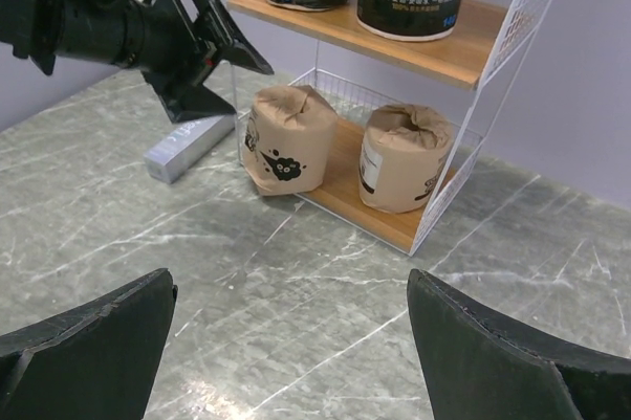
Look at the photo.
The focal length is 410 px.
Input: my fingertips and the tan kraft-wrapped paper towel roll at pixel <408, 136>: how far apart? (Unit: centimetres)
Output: About 39.2 cm straight-line.
